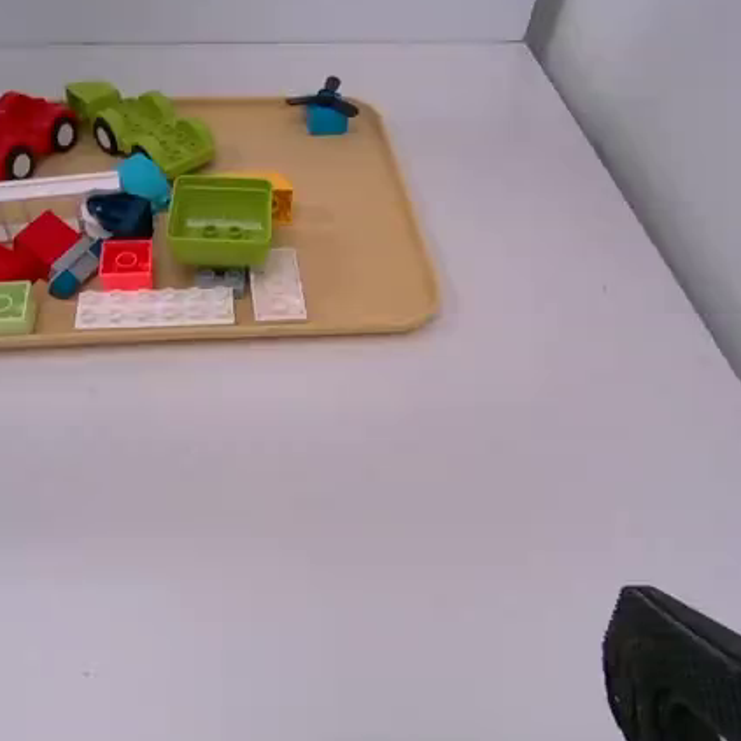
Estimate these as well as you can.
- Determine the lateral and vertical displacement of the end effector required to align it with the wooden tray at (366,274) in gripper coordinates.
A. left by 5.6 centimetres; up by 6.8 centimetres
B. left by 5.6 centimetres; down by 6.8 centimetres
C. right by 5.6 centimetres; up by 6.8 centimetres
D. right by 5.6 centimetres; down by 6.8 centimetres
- D
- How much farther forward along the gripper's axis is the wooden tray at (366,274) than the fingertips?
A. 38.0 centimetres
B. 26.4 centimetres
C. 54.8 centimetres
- A
